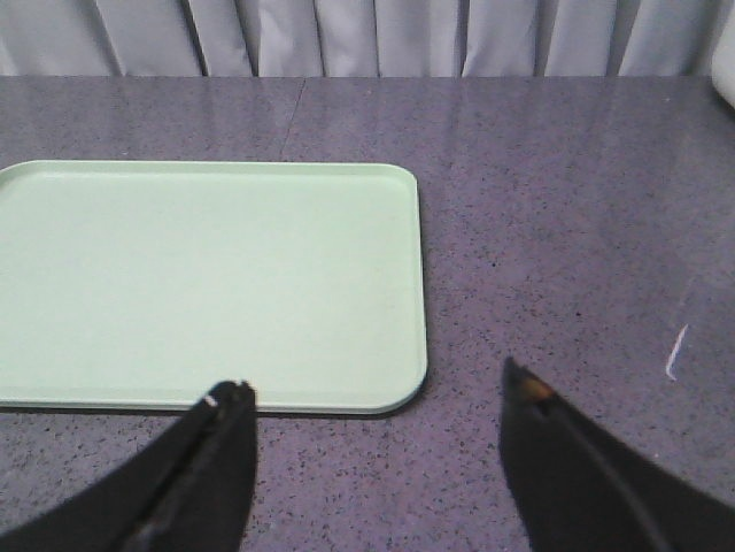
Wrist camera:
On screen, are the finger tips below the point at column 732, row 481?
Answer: No.
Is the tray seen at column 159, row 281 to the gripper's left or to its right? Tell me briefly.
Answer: Left, I think.
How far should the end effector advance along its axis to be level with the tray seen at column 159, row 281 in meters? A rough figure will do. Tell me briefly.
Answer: About 0.28 meters along the axis.
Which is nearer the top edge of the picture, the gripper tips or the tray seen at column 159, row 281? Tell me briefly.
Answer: The tray seen at column 159, row 281 is closer to the top edge than the gripper tips.
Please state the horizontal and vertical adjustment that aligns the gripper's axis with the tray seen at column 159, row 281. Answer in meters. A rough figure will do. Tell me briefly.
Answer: Move the gripper 0.15 meters left and 0.08 meters down.
